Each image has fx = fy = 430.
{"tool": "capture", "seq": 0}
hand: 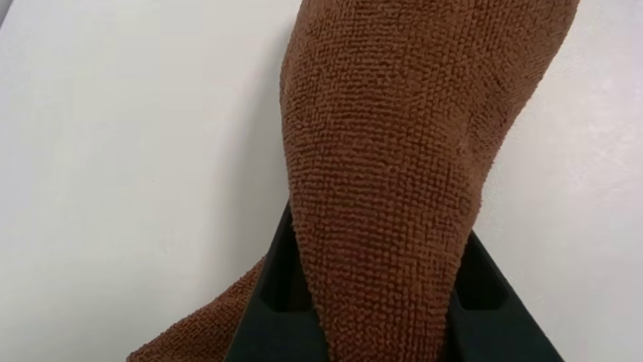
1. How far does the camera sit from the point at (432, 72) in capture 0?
3.2 in
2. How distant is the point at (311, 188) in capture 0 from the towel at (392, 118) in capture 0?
0.8 in
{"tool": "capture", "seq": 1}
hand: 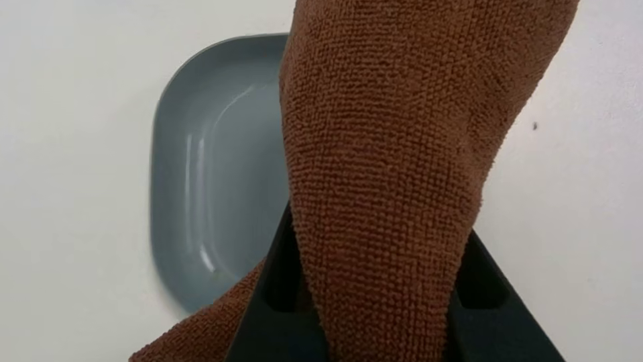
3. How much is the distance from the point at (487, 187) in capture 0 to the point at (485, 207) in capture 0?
0.3 in
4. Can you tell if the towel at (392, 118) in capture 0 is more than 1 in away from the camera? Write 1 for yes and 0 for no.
1
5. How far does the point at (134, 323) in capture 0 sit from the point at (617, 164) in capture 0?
6.9 in
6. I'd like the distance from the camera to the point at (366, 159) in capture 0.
3.0 in
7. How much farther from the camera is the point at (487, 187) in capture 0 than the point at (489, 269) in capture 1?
2.4 in
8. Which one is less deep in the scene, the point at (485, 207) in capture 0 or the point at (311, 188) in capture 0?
the point at (311, 188) in capture 0
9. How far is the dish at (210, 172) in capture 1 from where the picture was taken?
8.7 in
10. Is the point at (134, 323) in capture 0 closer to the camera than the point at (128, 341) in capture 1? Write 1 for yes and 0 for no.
1
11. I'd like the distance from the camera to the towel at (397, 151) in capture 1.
2.9 in
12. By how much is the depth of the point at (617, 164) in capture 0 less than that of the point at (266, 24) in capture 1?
3.6 in
